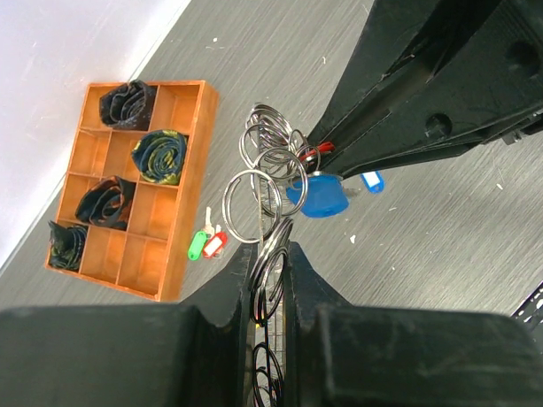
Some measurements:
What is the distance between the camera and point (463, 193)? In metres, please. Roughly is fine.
~0.43 m.
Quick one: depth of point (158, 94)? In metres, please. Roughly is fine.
~0.58 m.
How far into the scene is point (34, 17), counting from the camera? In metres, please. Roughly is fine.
~0.53 m.
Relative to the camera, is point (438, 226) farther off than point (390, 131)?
Yes.
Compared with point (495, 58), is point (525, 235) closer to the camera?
No.
